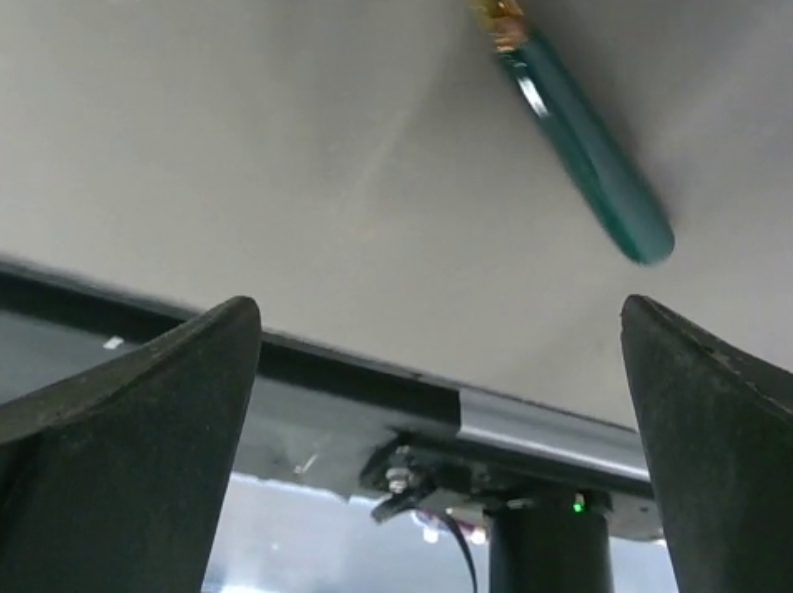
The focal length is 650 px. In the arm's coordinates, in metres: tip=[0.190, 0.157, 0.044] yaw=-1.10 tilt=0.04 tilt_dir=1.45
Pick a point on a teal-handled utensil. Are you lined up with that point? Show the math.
Teal-handled utensil: at (581, 156)
Going straight down, the gripper lands at: (445, 190)
Error right in the image ≈ 0.031 m
Error up in the image ≈ 0.022 m
Image right, in the arm's axes = (cos(yaw), sin(yaw)) = (cos(-1.10), sin(-1.10)) = (0.454, -0.891)
Image up, in the arm's axes = (-sin(yaw), cos(yaw)) = (0.891, 0.454)
Move = error right × image right + error up × image up = 0.031 × (0.454, -0.891) + 0.022 × (0.891, 0.454) = (0.034, -0.018) m
Goal = tip + move = (0.190, 0.157) + (0.034, -0.018) = (0.224, 0.139) m
Length of the move = √(0.034² + (-0.018)²) = 0.038 m
Lined up (within 0.02 m)? 0.038 ≥ 0.02, so no
